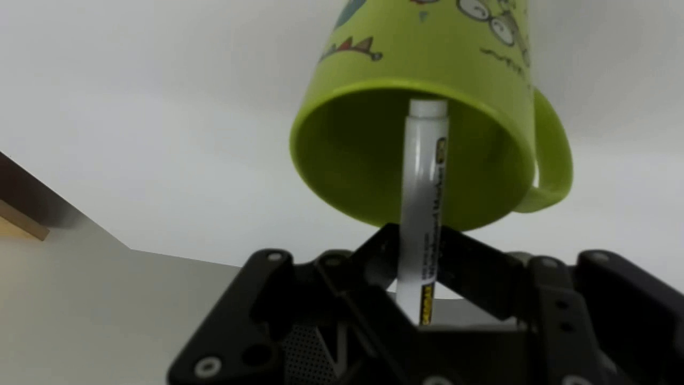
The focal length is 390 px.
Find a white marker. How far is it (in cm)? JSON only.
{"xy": [424, 182], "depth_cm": 13.4}
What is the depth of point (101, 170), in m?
0.412
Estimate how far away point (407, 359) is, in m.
0.076
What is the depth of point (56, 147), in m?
0.391
